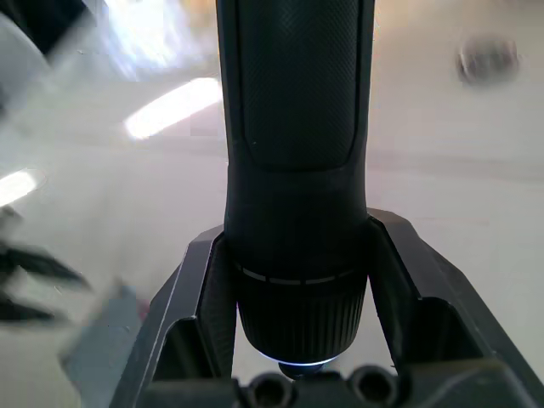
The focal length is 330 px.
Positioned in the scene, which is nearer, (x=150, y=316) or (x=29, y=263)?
(x=150, y=316)

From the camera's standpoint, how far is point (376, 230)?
8.0 centimetres

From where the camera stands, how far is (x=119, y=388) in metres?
0.055

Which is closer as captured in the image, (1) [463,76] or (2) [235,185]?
(2) [235,185]

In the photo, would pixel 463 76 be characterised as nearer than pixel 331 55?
No

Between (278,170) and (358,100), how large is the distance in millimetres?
22

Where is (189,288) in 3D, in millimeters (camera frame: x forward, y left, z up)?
(65, 17, -17)

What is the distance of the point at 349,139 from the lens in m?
0.069

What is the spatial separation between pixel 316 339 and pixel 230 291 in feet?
0.085

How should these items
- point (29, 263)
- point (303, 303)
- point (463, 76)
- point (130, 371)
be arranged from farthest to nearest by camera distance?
point (463, 76) → point (29, 263) → point (303, 303) → point (130, 371)

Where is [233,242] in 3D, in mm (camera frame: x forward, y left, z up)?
(82, 10, -10)

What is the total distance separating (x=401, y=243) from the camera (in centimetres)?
7.0

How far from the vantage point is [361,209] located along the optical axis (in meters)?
0.079

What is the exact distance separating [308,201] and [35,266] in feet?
0.892

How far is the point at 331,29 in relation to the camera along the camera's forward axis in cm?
6.0

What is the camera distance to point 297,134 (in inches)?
2.60

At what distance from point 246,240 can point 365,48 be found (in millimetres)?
48

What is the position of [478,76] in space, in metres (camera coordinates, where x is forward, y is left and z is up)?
(0.361, -0.223, 0.140)

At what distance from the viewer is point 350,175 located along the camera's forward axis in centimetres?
7.2

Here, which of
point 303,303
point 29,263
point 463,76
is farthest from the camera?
point 463,76

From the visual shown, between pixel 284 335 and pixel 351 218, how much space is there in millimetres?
36

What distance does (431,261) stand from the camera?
6.5 cm
